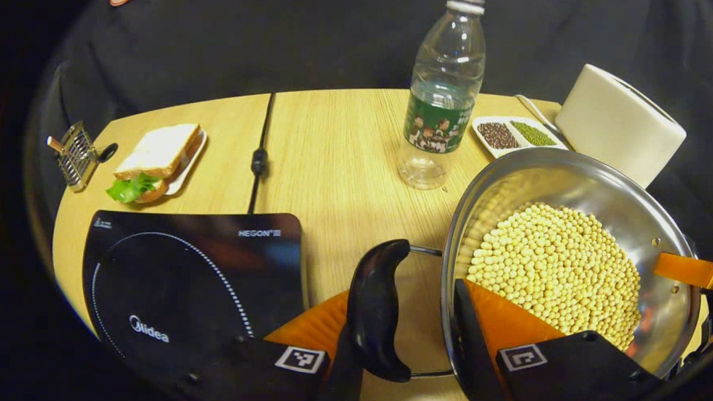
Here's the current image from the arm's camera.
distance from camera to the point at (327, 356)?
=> approx. 8.2 centimetres
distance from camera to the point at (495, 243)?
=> approx. 19.5 centimetres
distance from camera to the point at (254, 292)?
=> approx. 16.9 centimetres
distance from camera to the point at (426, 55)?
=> approx. 18.3 centimetres
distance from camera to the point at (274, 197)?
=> approx. 29.0 centimetres
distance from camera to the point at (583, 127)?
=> approx. 28.6 centimetres
